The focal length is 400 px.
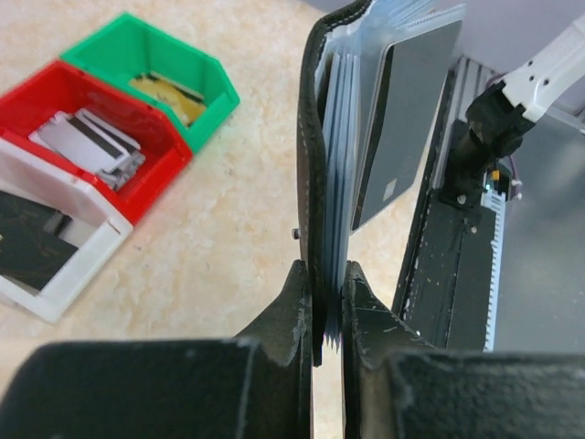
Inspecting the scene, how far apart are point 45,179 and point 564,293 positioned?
0.692m

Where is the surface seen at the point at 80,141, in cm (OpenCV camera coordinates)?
(-25.2, -9.4, 49.6)

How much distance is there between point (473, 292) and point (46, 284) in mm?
505

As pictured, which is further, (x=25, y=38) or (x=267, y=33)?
(x=267, y=33)

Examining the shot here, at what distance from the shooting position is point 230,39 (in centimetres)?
68.2

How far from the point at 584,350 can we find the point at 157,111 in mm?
648

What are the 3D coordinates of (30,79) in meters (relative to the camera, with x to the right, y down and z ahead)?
(-0.288, -0.155, 0.463)

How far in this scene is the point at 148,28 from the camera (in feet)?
1.777

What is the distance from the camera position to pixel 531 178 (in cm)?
66.8

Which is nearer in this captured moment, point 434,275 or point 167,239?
point 167,239

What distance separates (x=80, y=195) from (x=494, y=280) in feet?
1.732

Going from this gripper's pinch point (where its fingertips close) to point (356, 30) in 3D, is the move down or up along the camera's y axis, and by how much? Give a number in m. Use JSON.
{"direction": "up", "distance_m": 0.074}

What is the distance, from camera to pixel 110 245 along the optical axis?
0.432 m

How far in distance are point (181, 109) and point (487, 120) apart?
0.431m

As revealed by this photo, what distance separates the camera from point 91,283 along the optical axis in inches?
17.42

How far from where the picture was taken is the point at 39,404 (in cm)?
3.4

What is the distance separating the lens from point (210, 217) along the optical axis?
51.0cm

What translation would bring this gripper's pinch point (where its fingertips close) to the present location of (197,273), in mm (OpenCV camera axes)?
(-122, 44, 321)

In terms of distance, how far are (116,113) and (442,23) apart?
0.454 metres

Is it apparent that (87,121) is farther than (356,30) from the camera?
Yes

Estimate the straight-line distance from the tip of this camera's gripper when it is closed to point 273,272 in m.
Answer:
0.346

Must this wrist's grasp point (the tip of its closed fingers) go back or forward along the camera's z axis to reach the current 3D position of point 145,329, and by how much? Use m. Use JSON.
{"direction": "forward", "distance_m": 0.281}

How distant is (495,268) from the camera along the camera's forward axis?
21.75 inches

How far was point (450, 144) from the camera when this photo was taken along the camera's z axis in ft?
2.185

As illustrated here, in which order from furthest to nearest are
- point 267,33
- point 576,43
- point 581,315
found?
point 267,33
point 581,315
point 576,43

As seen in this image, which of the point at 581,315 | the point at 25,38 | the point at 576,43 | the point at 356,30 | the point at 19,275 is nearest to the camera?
the point at 356,30

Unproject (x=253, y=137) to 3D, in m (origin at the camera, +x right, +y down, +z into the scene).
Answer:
(-0.055, -0.120, 0.587)
